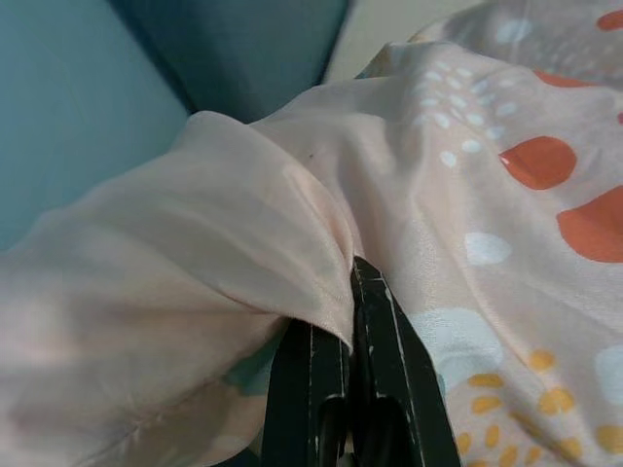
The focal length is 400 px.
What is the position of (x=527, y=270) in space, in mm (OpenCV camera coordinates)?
(61, 11, 113)

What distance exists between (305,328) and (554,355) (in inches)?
2.76

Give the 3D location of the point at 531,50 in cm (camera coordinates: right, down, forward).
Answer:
(10.4, -8.6, 18.8)

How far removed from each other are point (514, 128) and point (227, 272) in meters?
0.116

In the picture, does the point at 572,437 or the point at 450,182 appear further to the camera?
the point at 450,182

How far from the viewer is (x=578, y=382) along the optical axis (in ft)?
0.324

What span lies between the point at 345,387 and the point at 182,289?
4.8 cm

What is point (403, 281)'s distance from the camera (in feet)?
0.329

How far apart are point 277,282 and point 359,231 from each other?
0.134 feet

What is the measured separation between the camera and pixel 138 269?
0.101m

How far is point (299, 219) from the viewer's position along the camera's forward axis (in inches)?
3.66

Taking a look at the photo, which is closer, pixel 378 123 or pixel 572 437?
pixel 572 437

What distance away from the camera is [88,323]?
10.5 cm

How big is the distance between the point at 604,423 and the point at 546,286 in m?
0.035

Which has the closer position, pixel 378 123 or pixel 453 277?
pixel 453 277

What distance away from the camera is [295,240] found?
0.089m

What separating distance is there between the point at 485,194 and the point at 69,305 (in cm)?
12.5

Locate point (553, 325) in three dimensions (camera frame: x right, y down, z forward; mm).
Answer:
(64, 25, 105)

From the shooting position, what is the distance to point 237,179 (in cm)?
10.8

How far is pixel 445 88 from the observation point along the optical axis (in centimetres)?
14.8

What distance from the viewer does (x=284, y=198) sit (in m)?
0.098
